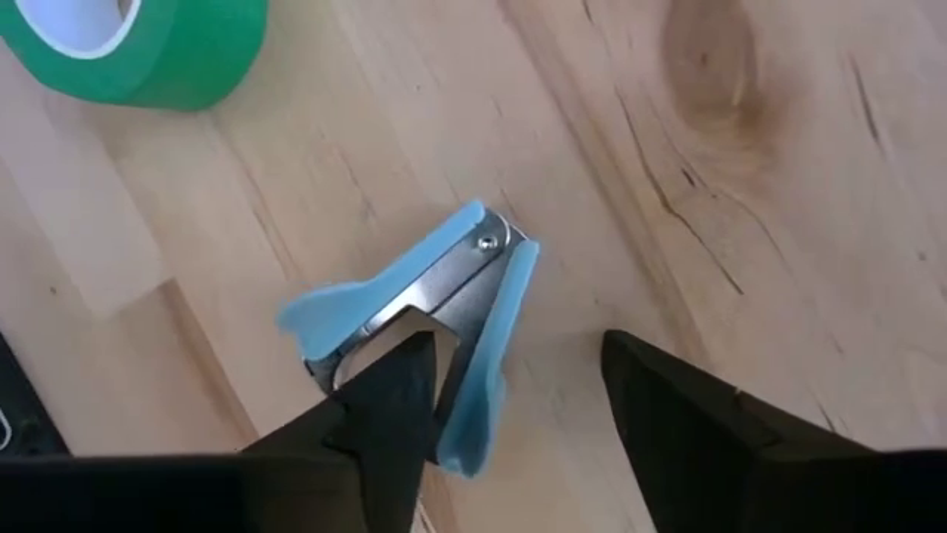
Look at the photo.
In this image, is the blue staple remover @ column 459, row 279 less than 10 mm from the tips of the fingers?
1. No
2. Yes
1
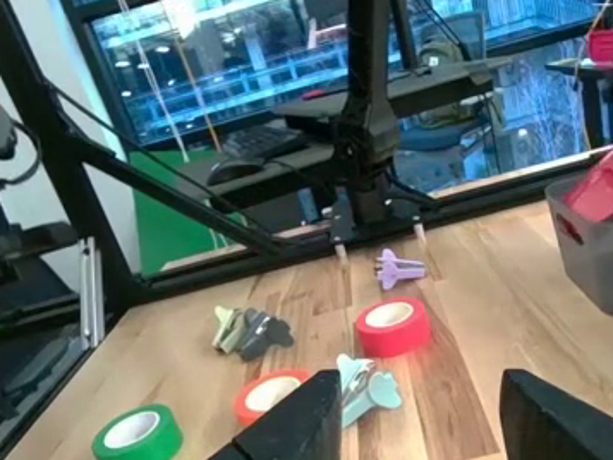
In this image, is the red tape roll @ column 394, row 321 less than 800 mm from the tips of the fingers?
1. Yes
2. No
1
